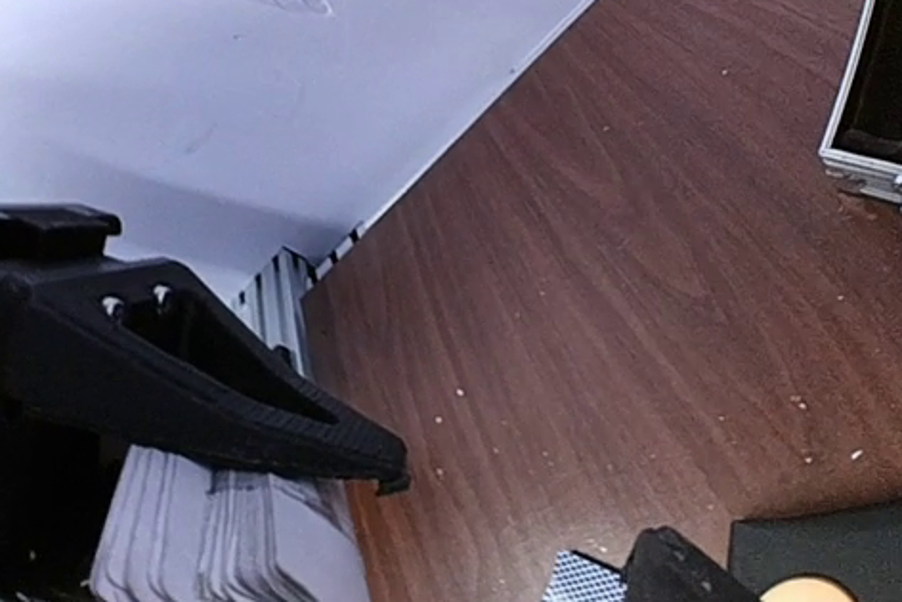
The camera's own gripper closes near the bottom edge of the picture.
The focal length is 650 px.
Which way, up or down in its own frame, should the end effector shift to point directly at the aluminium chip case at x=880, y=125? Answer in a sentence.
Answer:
For pointing at the aluminium chip case at x=880, y=125, the required vertical shift in the gripper's own frame is up.
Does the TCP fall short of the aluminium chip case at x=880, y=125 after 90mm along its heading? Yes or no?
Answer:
yes
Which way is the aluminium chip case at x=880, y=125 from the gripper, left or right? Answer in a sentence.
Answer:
Compared with the jaws, the aluminium chip case at x=880, y=125 is off to the right.
